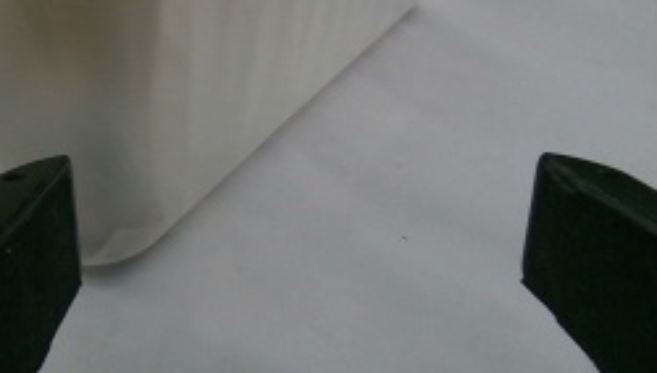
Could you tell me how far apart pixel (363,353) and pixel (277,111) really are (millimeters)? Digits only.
77

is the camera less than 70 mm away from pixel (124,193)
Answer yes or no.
No.

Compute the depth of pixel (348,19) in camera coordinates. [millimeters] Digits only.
194

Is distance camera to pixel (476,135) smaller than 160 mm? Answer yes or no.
No.

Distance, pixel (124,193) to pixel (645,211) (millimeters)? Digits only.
100

